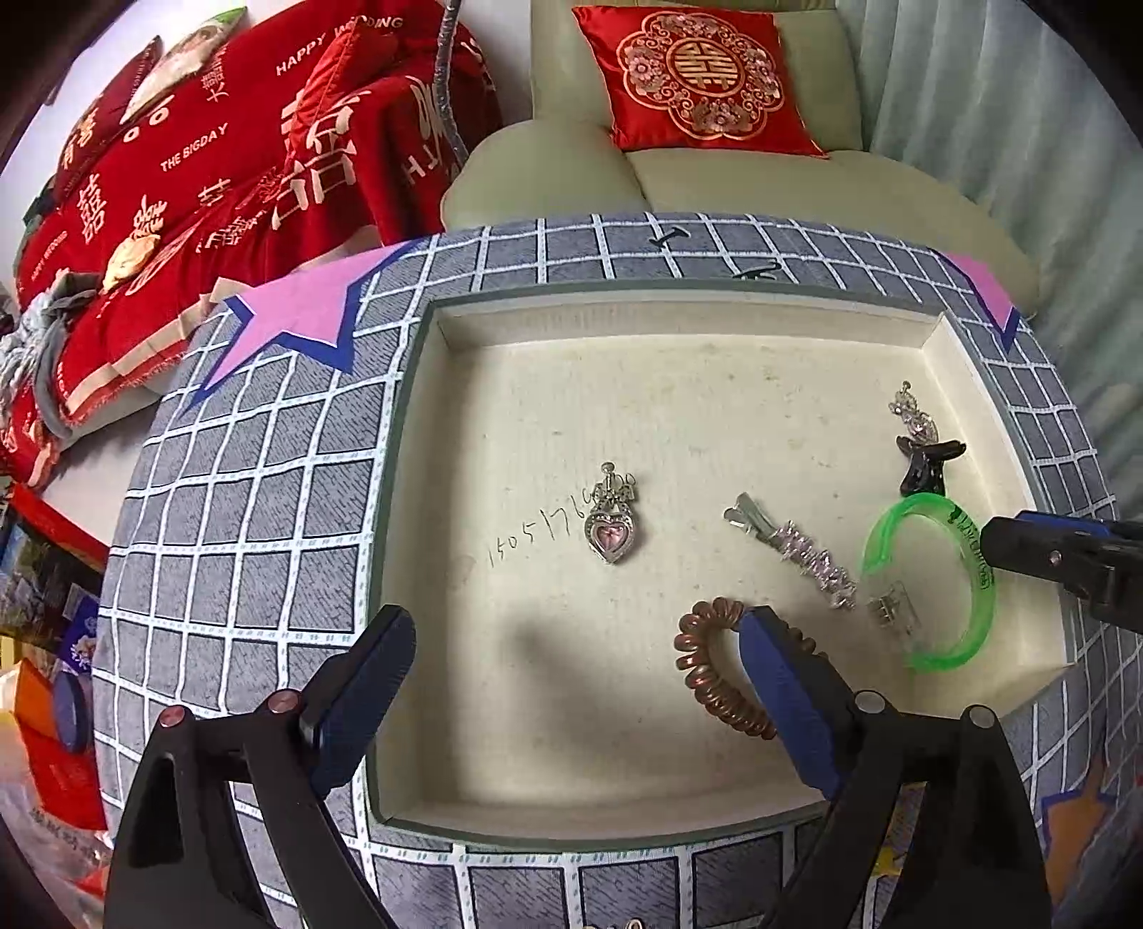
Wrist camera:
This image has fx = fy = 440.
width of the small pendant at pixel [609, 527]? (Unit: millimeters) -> I'd estimate 16 millimeters.
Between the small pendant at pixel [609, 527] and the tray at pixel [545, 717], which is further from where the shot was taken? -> The small pendant is further.
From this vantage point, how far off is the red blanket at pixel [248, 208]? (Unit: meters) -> That's 0.558 meters.
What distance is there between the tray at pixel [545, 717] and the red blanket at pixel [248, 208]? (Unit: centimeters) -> That's roughly 100.2 centimeters.
